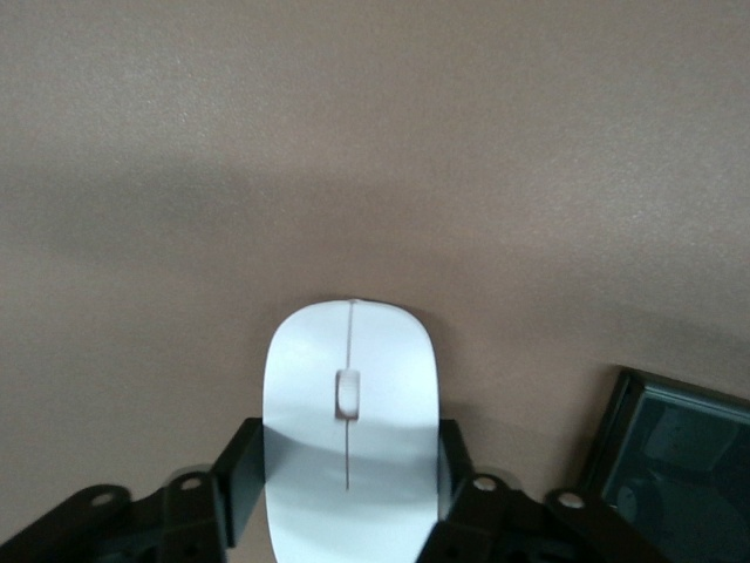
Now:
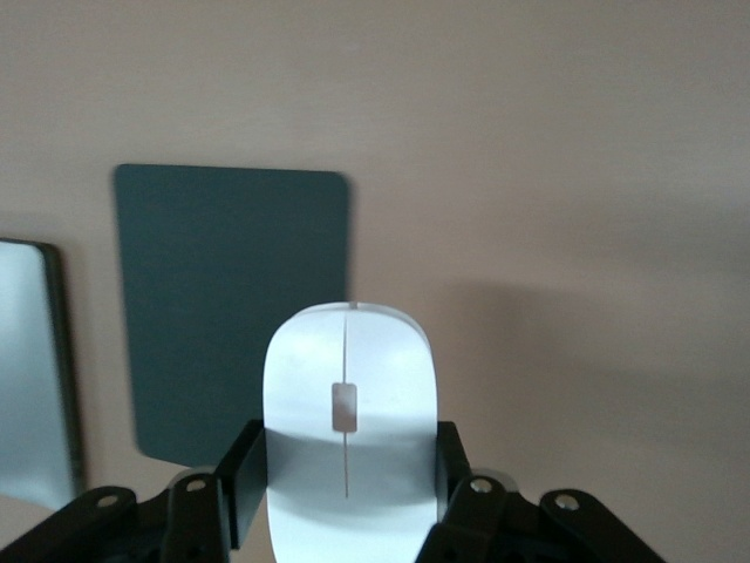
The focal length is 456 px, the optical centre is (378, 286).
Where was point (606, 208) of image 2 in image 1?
out of view
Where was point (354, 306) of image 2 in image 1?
moved
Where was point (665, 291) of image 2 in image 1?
out of view
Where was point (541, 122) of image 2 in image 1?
out of view
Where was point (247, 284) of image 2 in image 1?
out of view
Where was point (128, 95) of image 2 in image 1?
out of view
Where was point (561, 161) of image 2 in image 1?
out of view
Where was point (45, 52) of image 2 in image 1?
out of view
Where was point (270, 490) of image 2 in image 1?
moved
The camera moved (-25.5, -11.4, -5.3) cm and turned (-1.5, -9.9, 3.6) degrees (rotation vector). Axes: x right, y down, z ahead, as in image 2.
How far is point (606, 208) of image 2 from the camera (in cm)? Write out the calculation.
Same point in image 1: out of view, so can't triangulate
Estimated depth ≈ 21.8 cm
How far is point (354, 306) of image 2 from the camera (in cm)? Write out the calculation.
Same point in image 1: it moved, so can't triangulate
Estimated depth ≈ 15.0 cm
